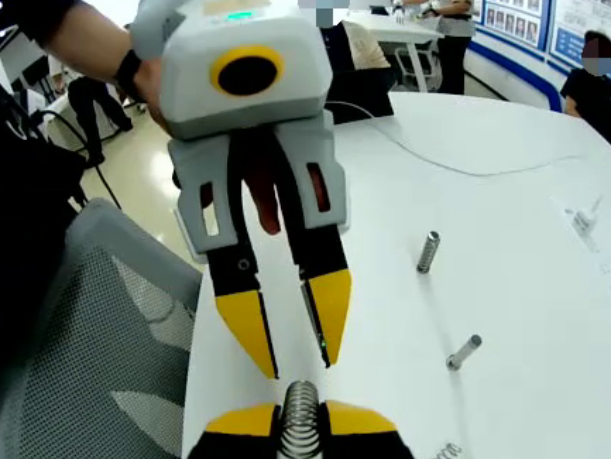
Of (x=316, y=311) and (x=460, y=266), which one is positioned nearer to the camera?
(x=316, y=311)

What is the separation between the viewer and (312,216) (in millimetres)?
139

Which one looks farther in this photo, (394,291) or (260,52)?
(394,291)

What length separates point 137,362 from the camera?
259mm

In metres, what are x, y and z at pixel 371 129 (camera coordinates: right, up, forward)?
(0.133, 0.205, 0.569)

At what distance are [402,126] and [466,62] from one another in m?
3.625

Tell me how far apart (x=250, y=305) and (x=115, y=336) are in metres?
0.217

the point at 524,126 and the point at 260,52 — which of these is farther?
the point at 524,126

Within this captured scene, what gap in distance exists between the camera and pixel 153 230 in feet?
5.147

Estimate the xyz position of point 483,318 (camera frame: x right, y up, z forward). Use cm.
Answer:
(19.5, -9.1, 27.1)

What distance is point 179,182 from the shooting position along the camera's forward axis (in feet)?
0.450

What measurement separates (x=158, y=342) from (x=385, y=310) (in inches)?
10.13

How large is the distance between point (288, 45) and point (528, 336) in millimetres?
346

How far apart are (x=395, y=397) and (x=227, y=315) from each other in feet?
0.625

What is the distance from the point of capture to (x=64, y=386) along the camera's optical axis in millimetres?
177

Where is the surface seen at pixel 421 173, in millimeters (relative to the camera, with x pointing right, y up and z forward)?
(187, 95, 452)

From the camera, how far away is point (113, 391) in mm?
221

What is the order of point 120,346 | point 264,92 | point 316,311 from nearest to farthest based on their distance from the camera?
point 264,92
point 316,311
point 120,346

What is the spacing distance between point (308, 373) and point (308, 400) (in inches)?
6.35

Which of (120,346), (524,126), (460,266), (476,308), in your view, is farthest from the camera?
(524,126)

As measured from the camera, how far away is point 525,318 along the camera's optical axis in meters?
0.262

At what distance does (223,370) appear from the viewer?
263 millimetres

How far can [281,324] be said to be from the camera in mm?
295
